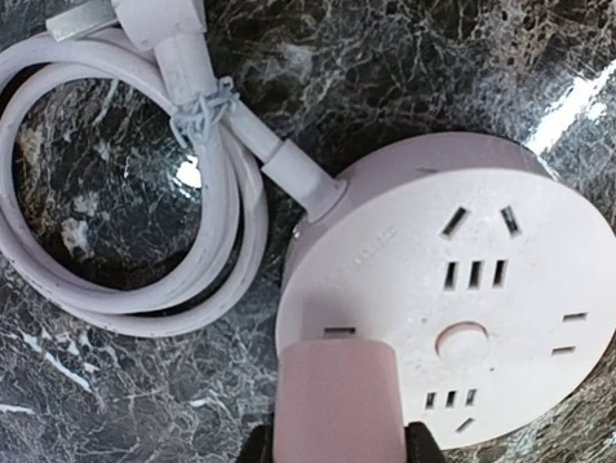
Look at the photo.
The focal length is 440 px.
When you look at this picture and think about how far things are from the camera, which would you say is nearer, the spot at pixel x=43, y=115 or the spot at pixel x=180, y=408? the spot at pixel x=43, y=115
distance camera the spot at pixel x=524, y=233 9.5 cm
The spot at pixel x=39, y=203 and the spot at pixel x=337, y=230: which of them is farther from the lens? the spot at pixel x=39, y=203
From the camera, how far is the spot at pixel x=583, y=36? 9.9 cm
what is distance of the spot at pixel x=137, y=415 to the camera 17.9 cm
how far is the spot at pixel x=583, y=36 from the spot at pixel x=524, y=233 in real life 6.1 cm
how far apart the spot at pixel x=137, y=415 and the spot at pixel x=180, y=408 2.5 cm
